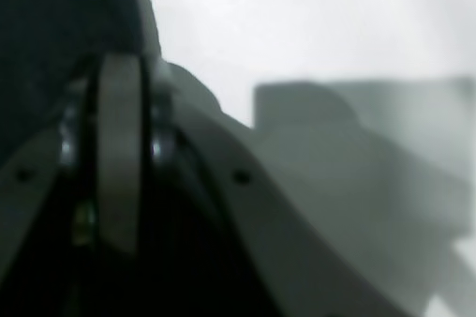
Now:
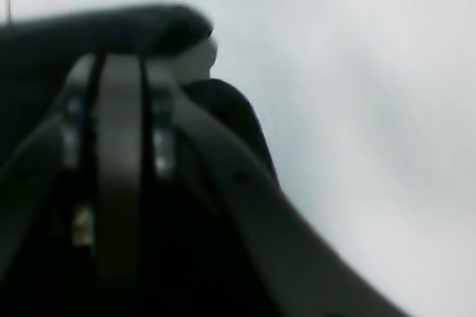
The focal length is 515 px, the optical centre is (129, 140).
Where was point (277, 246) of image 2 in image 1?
on the gripper
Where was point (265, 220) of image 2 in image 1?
on the gripper
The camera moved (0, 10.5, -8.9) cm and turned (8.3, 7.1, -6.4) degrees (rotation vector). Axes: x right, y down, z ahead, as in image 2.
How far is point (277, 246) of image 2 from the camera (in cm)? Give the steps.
Same point in image 1: it moves with the camera, so can't triangulate
Depth: about 7.0 cm
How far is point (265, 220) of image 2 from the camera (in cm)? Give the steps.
Same point in image 1: it moves with the camera, so can't triangulate
Depth: about 7.5 cm
